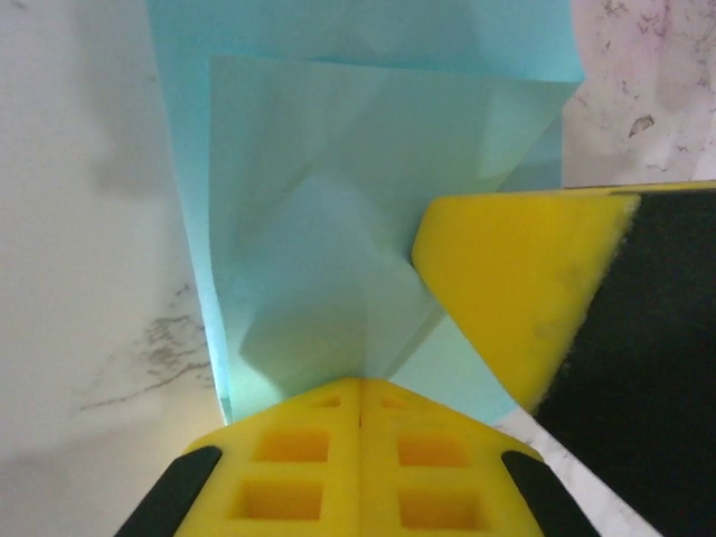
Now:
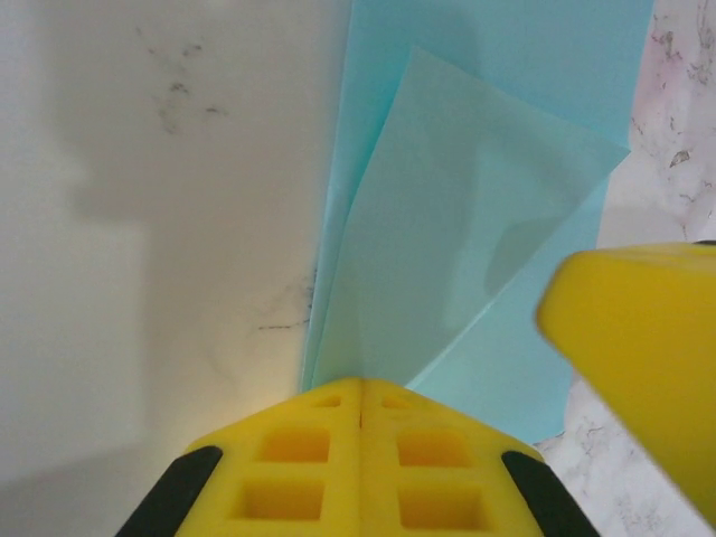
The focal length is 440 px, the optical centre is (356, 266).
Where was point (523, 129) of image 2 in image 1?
[415, 123]
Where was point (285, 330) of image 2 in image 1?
[120, 403]
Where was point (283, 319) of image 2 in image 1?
[114, 392]
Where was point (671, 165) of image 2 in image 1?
[631, 134]
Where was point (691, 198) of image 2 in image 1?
[663, 168]
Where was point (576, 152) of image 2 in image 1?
[498, 139]
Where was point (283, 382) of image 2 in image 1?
[132, 458]
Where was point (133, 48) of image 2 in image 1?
out of view
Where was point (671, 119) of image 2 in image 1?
[624, 82]
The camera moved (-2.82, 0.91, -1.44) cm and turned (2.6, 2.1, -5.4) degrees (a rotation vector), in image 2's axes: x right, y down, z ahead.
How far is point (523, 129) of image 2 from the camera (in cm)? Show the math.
In image 1: (415, 123)
Lens distortion: small
Corrected for the turn = (415, 123) rotated by (-2.6, -2.1, 5.4) degrees = (410, 151)
Parallax in x = 410 - 523 = -113 px
Pixels from centre = 410 - 356 = 54 px
Depth = (focal length · move right - pixels from centre · move ahead) / parallax = (440 · (-2.82) - 54 · (-1.44)) / (-113) = (-1240.8 - (-77.76)) / (-113) = -1163.04 / (-113) = 10.3 cm
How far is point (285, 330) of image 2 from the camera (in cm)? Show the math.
In image 1: (120, 403)
Lens distortion: small
Corrected for the turn = (120, 403) rotated by (-2.6, -2.1, 5.4) degrees = (82, 404)
Parallax in x = 82 - 285 = -203 px
Pixels from centre = 82 - 356 = -274 px
Depth = (focal length · move right - pixels from centre · move ahead) / parallax = (440 · (-2.82) - (-274) · (-1.44)) / (-203) = (-1240.8 - 394.56) / (-203) = -1635.36 / (-203) = 8.1 cm
